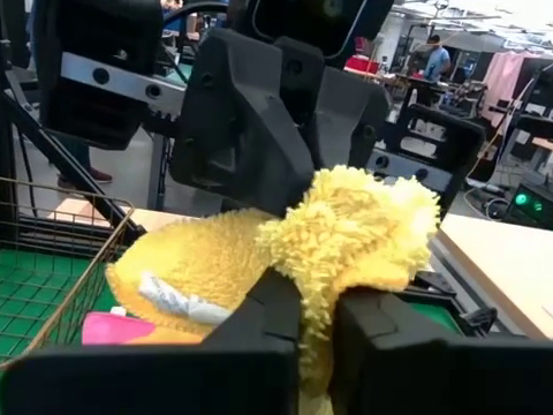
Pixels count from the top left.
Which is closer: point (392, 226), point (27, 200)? Point (392, 226)
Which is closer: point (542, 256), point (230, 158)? Point (230, 158)
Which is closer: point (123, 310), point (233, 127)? Point (233, 127)
